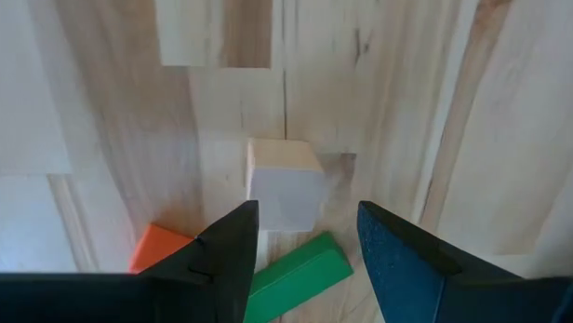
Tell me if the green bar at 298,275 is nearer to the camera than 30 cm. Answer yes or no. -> yes
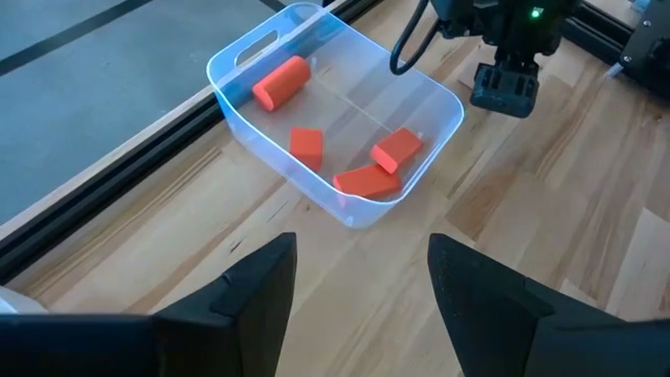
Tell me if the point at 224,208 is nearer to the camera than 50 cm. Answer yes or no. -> yes
